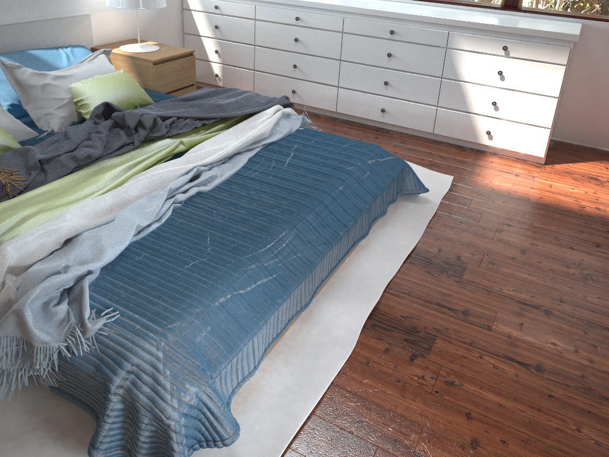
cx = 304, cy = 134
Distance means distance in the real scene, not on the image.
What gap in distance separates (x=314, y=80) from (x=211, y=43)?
102 centimetres

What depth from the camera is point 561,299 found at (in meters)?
2.18

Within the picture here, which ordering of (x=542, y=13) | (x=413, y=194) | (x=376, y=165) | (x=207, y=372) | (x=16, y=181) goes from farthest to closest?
(x=542, y=13)
(x=413, y=194)
(x=376, y=165)
(x=16, y=181)
(x=207, y=372)

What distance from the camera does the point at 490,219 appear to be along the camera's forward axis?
9.08 feet

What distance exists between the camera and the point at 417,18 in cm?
357

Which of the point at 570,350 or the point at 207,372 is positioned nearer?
the point at 207,372

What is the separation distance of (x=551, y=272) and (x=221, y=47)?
3.10m

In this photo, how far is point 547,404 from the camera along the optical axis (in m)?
1.67

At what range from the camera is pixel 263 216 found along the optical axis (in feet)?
6.84

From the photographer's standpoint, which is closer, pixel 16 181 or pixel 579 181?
pixel 16 181

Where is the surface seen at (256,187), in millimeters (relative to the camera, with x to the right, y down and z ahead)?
(-216, 236, 2316)

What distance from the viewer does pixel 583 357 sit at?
1.87 metres

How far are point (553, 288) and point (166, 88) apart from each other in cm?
267

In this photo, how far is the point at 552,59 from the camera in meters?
3.25

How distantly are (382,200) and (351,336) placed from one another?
2.72 ft

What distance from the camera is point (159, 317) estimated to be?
5.00ft

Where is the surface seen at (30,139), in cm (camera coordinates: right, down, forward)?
(-141, 3, 267)

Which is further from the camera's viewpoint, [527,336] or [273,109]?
[273,109]

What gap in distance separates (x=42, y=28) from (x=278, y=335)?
264 cm

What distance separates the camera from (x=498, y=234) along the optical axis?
2.63m

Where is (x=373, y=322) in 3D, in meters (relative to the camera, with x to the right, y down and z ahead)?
(0.26, 0.72, 1.98)

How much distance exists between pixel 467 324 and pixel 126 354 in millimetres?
1262

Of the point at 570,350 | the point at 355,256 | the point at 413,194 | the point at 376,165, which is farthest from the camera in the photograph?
the point at 413,194
